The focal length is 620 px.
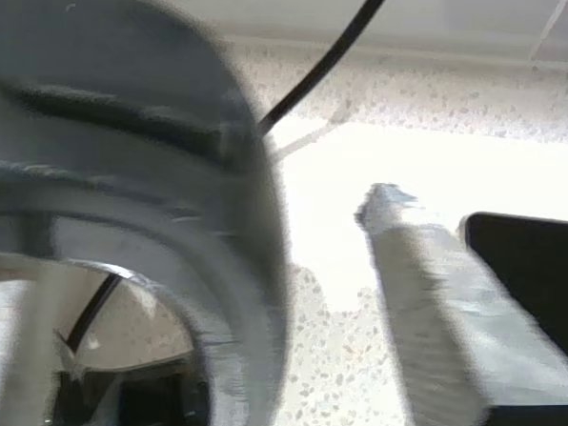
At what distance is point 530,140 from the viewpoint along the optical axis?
0.347m

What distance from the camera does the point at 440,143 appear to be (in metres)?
0.350

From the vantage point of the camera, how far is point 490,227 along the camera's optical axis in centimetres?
32.9

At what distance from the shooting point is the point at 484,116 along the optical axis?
34.3 cm

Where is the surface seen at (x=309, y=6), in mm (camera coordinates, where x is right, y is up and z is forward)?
(10, 97, 303)

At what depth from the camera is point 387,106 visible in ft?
1.120

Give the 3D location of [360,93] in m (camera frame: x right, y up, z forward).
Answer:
(0.038, 0.062, 0.340)

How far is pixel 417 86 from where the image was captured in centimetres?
33.7

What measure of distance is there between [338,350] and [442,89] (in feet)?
0.474

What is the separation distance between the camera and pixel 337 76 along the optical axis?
0.338m

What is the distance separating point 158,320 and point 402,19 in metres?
0.182

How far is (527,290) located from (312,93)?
14.2 centimetres

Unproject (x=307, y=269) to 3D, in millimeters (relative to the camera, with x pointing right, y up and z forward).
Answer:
(10, -27, 307)

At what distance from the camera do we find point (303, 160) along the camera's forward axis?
342 mm

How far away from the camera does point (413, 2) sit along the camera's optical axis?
30.2cm

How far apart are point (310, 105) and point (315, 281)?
98mm

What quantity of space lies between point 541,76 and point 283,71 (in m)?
0.126
